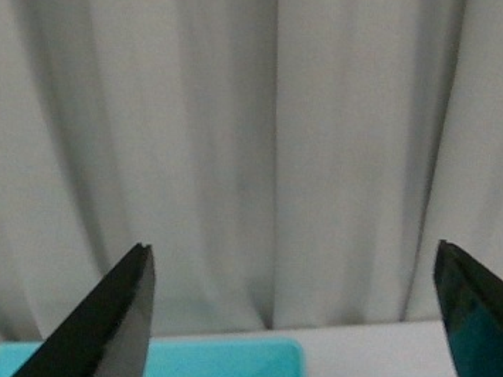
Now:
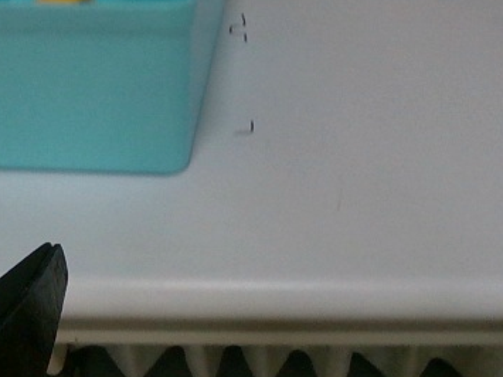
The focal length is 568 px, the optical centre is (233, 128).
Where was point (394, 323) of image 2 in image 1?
out of view
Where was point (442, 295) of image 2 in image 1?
out of view
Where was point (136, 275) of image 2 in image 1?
out of view
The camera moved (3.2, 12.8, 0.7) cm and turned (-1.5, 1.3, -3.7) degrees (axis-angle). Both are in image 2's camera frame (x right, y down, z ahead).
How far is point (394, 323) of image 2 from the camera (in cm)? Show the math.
Match in image 1: out of view, so can't triangulate
Depth by eye ≈ 29.3 cm
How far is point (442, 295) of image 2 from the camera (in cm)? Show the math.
Match in image 1: out of view, so can't triangulate
Depth by eye ≈ 28.5 cm
